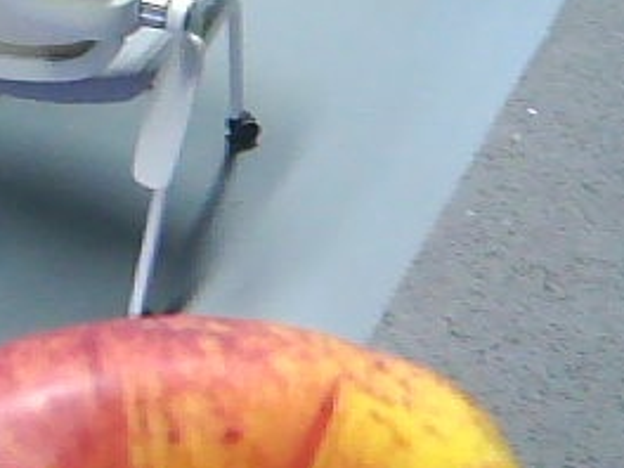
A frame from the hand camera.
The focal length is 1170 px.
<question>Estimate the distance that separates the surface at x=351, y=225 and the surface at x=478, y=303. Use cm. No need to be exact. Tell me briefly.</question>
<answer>Around 127 centimeters, point to point.</answer>
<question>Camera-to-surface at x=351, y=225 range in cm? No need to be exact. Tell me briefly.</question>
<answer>About 196 centimeters.</answer>
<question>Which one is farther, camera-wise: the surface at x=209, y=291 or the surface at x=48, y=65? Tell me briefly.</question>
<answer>the surface at x=209, y=291</answer>
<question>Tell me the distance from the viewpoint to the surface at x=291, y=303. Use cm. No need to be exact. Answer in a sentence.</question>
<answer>It's about 182 centimeters away.</answer>
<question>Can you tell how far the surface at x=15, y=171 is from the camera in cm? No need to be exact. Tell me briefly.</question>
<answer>Roughly 198 centimeters.</answer>
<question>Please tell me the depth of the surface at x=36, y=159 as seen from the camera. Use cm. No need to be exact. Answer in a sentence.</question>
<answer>The surface at x=36, y=159 sits about 201 centimeters away.</answer>
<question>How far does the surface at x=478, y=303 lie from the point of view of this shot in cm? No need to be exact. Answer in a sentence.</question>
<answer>The surface at x=478, y=303 sits about 69 centimeters away.</answer>
